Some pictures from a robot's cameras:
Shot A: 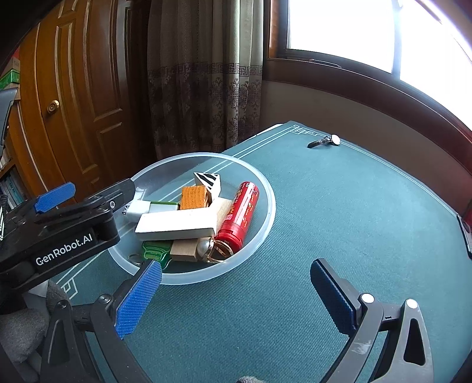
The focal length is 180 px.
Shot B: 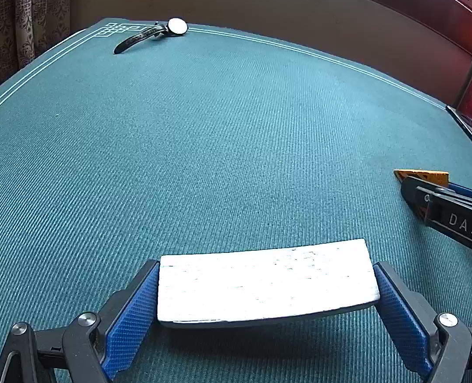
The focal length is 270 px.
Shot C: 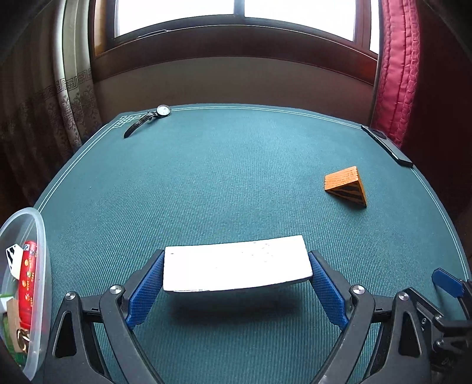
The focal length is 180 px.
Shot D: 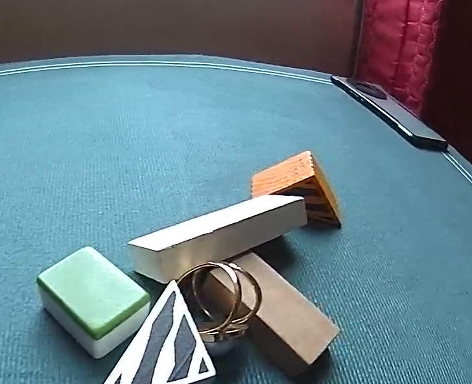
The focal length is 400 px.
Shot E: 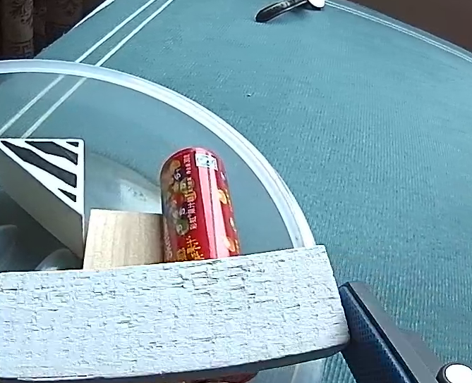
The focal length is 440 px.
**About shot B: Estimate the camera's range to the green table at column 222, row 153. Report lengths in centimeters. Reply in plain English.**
The green table at column 222, row 153 has a depth from the camera of 18.3 cm.

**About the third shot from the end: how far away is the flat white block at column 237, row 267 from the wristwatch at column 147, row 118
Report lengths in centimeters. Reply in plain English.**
Measured point to point, the wristwatch at column 147, row 118 and the flat white block at column 237, row 267 are 33.4 cm apart.

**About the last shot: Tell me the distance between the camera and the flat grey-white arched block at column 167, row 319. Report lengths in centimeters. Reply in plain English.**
The z-distance from the camera to the flat grey-white arched block at column 167, row 319 is 10.0 cm.

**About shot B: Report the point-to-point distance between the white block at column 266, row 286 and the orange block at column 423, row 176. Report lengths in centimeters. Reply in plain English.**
Going straight from the white block at column 266, row 286 to the orange block at column 423, row 176 covers 16.8 cm.

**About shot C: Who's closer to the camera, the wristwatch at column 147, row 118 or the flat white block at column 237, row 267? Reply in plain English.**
The wristwatch at column 147, row 118 and the flat white block at column 237, row 267 differ in depth, and the closer of them is the flat white block.

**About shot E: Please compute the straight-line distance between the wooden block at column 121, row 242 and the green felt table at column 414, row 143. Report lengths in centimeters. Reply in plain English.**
The estimated distance from the green felt table at column 414, row 143 to the wooden block at column 121, row 242 is 22.3 cm.

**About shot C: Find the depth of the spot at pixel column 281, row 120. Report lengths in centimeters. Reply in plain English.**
The distance from the camera to the spot at pixel column 281, row 120 comes out to 32.4 cm.

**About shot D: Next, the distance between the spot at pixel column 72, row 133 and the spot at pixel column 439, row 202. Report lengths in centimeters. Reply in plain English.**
A straight line from the spot at pixel column 72, row 133 to the spot at pixel column 439, row 202 would be 30.4 cm long.

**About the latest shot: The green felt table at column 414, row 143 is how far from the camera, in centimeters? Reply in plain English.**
The green felt table at column 414, row 143 lies at roughly 29.2 cm from the camera.

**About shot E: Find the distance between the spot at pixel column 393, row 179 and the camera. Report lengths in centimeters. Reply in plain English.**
The picture puts the spot at pixel column 393, row 179 at a depth of 25.6 cm.

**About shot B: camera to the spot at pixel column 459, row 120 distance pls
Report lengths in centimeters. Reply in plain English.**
In camera coordinates, the spot at pixel column 459, row 120 has a depth of 34.4 cm.

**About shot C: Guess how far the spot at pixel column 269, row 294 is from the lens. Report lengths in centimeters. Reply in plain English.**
In camera coordinates, the spot at pixel column 269, row 294 has a depth of 11.6 cm.

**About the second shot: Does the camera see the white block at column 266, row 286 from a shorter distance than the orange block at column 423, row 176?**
yes

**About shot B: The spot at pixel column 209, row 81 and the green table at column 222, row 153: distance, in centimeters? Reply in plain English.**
The vector from the spot at pixel column 209, row 81 to the green table at column 222, row 153 has a length of 10.6 cm.

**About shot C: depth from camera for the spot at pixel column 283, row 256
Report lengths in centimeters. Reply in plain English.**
Along the camera's viewing axis, the spot at pixel column 283, row 256 is 10.2 cm out.

